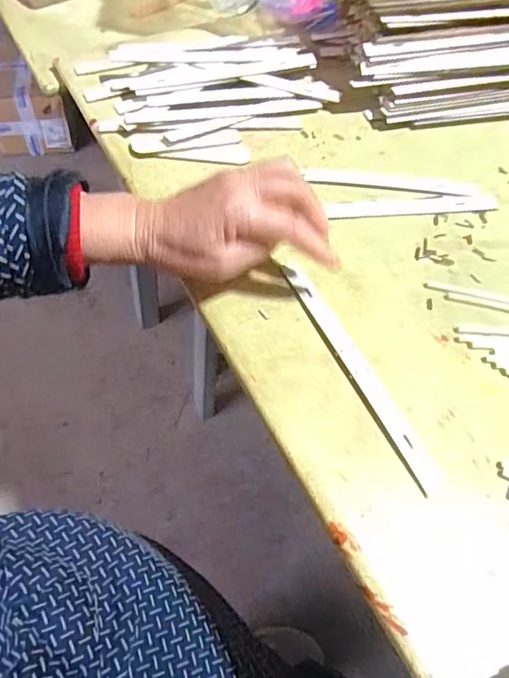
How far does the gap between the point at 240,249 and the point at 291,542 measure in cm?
77.2

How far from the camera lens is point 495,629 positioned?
29.1cm

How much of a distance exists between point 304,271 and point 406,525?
0.20m

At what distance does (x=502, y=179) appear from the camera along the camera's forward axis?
0.50 meters

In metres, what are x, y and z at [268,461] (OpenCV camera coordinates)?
(0.021, 0.253, 1.054)

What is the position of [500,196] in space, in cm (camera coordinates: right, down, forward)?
(22.0, -12.9, 48.8)

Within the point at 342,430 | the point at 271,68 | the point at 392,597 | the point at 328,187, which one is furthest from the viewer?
the point at 271,68

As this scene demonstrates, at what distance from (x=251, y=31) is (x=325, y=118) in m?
0.17

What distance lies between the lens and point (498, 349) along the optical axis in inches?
15.35

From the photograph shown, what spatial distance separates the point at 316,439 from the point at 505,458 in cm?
12.3

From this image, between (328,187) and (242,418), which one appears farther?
(242,418)

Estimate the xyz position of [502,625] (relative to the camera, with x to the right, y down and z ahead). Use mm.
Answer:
(132, 157, 292)

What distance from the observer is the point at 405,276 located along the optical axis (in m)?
0.42

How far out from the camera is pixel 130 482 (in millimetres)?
1008

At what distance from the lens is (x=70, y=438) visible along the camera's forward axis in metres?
1.05

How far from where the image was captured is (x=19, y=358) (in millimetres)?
1142

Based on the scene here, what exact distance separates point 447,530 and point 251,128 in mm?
388

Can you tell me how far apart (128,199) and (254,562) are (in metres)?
0.81

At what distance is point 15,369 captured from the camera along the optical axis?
1.12 metres

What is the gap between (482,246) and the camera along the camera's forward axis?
0.45 metres

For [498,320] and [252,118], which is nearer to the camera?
[498,320]

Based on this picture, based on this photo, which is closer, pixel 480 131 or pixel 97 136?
pixel 97 136

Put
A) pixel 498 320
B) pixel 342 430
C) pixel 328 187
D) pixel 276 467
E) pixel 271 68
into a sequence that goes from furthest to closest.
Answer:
pixel 276 467 → pixel 271 68 → pixel 328 187 → pixel 498 320 → pixel 342 430
